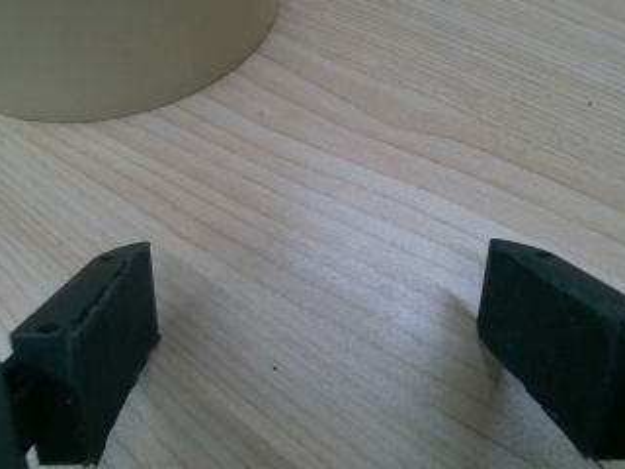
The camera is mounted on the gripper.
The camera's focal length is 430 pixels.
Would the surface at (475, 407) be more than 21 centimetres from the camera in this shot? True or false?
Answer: false
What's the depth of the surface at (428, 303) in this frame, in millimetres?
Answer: roughly 108 millimetres
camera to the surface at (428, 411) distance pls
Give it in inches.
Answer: roughly 3.8 inches
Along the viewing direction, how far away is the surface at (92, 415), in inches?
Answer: roughly 2.3 inches
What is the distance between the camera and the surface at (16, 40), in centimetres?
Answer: roughly 10.2 centimetres
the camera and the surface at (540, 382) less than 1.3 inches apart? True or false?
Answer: false
